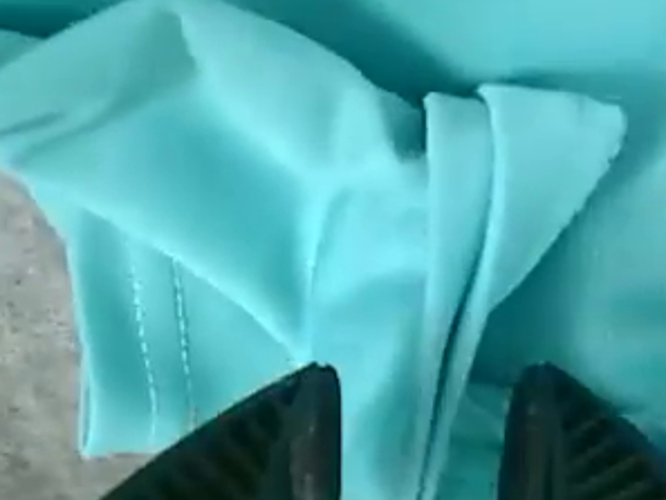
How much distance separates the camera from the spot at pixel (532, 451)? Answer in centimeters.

12.1

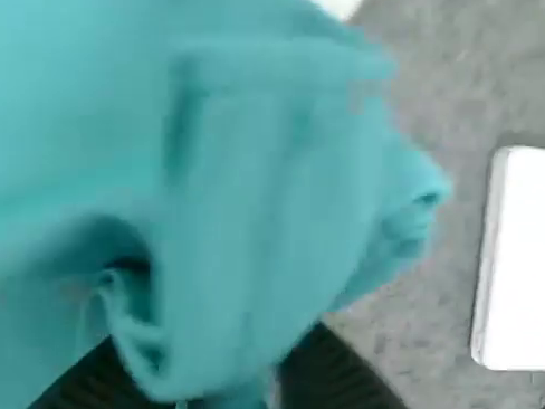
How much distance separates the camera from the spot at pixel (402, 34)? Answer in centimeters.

24.1

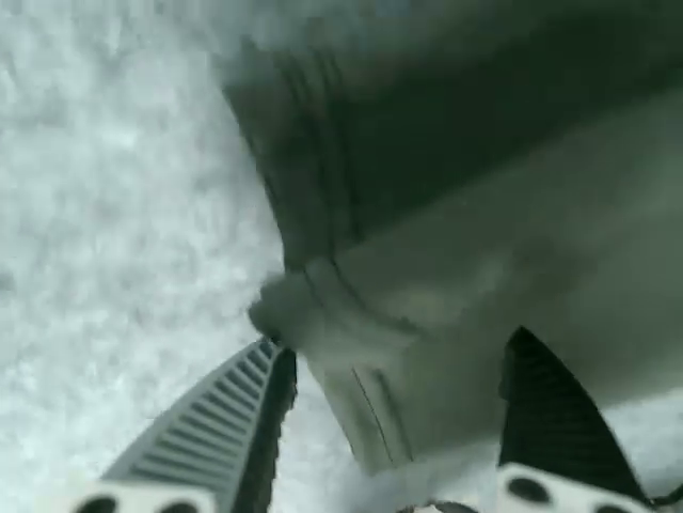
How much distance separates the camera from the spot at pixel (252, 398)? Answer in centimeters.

9.9

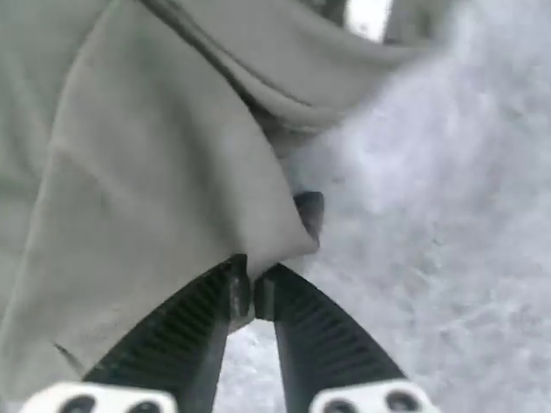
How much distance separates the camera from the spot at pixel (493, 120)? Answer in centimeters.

12.1

